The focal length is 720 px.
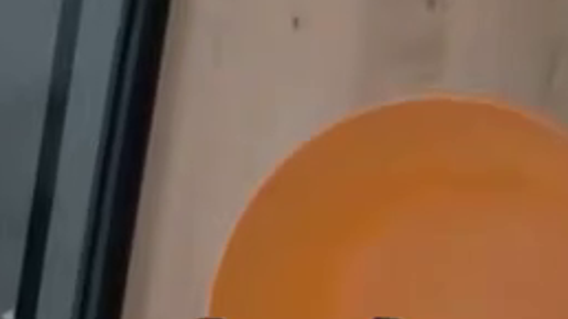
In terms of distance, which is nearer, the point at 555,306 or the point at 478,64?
the point at 555,306

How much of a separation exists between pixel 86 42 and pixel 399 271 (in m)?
1.440

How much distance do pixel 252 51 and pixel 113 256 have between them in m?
0.133

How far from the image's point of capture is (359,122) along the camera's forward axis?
0.262 meters

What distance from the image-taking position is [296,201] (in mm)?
283

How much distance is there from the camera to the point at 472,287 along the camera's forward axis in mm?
289

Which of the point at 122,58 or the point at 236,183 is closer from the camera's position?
the point at 236,183

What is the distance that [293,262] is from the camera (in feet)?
0.967

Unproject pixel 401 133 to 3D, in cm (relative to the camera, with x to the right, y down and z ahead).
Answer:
(4.2, -0.9, 26.5)

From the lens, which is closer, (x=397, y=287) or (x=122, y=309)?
(x=397, y=287)

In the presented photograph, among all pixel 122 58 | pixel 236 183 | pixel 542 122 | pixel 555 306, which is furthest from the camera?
pixel 122 58

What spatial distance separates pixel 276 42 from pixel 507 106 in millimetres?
164

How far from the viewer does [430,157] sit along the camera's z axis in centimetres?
27.5

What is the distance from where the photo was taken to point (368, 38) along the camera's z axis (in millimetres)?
344

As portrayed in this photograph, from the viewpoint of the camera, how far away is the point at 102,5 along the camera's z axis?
1.572 m

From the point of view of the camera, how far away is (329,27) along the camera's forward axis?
35.8cm

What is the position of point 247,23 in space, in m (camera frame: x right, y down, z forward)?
(-0.020, -0.072, 0.386)

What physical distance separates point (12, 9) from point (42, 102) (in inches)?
12.60

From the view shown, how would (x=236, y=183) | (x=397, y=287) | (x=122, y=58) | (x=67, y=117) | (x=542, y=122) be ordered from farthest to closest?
1. (x=67, y=117)
2. (x=122, y=58)
3. (x=236, y=183)
4. (x=397, y=287)
5. (x=542, y=122)

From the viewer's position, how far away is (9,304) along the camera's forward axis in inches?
62.05

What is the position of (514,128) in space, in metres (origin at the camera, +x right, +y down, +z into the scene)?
(0.075, -0.010, 0.241)

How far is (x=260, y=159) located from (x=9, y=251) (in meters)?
1.423

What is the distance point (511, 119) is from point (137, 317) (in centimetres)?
23.1
